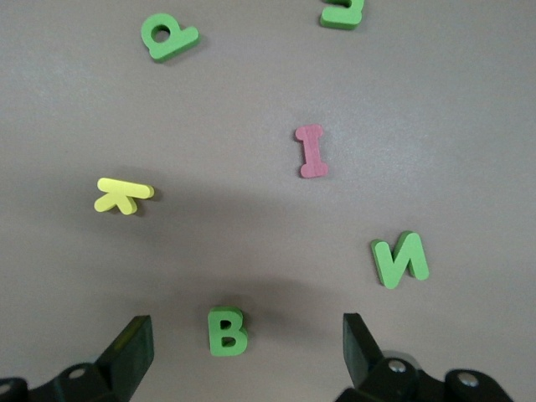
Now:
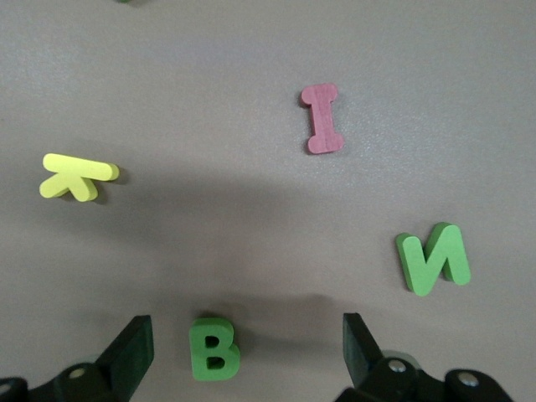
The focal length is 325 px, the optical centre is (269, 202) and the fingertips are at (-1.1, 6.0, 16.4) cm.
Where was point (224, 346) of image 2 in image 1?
[235, 328]
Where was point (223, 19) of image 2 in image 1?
[235, 75]
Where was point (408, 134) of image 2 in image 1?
[379, 162]
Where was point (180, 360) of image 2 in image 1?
[200, 339]
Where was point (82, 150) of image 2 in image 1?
[126, 175]
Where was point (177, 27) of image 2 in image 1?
[200, 81]
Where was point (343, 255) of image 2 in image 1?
[329, 257]
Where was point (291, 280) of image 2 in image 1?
[289, 276]
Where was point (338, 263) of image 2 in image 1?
[325, 263]
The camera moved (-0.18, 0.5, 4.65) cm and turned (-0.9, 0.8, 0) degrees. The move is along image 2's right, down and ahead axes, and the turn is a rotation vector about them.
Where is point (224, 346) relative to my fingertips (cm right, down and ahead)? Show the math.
Match in image 1: (235, 328)
Lens distortion: small
Corrected for the turn = (235, 328) rotated by (0.9, -0.8, 0) degrees = (231, 322)
Shift in y = 322 - 346 = -24 px
Pixels from centre = 322 - 202 = 120 px
Depth = (focal length * move down - pixels from centre * move ahead) / shift = (325 * 0.5 - 120 * 4.65) / (-24) = (162.5 - 558) / (-24) = -395.5 / (-24) = 16.5 cm
Right of the camera = (x - centre x) * depth / focal length = (224 - 269) * 16.5 / 325 = -2.3 cm
Down from the camera = (y - centre y) * depth / focal length = (346 - 202) * 16.5 / 325 = 7.3 cm
Offset = (right, down, depth) - fingertips = (-2.3, 7.3, 16.5) - (-1.1, 6.0, 16.4) = (-1.2, 1.3, 0.1) cm
Between the fingers? maybe
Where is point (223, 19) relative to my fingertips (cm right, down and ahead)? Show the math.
Match in image 1: (235, 75)
Lens distortion: small
Corrected for the turn = (235, 75) rotated by (0.9, -0.8, 0) degrees = (230, 69)
Shift in y = 69 - 19 = 50 px
Pixels from centre = 69 - 202 = -133 px
Depth = (focal length * move down - pixels from centre * move ahead) / shift = (325 * 0.5 - (-133) * 4.65) / 50 = (162.5 - (-618.45)) / 50 = 780.95 / 50 = 15.6 cm
Right of the camera = (x - centre x) * depth / focal length = (223 - 269) * 15.6 / 325 = -2.2 cm
Down from the camera = (y - centre y) * depth / focal length = (19 - 202) * 15.6 / 325 = -8.8 cm
Offset = (right, down, depth) - fingertips = (-2.2, -8.8, 15.6) - (-1.1, 6.0, 16.4) = (-1.1, -14.8, -0.8) cm
Between the fingers? no
